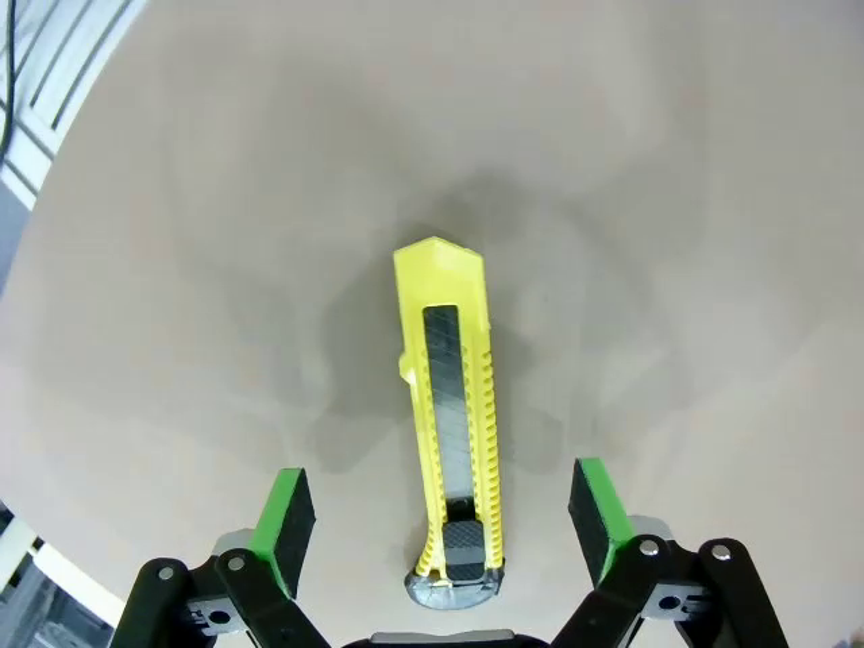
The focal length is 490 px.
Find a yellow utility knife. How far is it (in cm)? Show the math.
Position in the image: (446, 363)
Edge pixels: (415, 424), (494, 421)
Size in pixels = √((494 − 415)² + (424 − 421)²) = 79 px
Real size ≈ 2.4 cm
Depth = focal length × real size / size in pixels = 490 × 2.4 / 79 = 14.9 cm
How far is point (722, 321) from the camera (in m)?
0.139
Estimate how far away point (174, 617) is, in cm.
7.8
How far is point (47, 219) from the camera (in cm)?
12.4
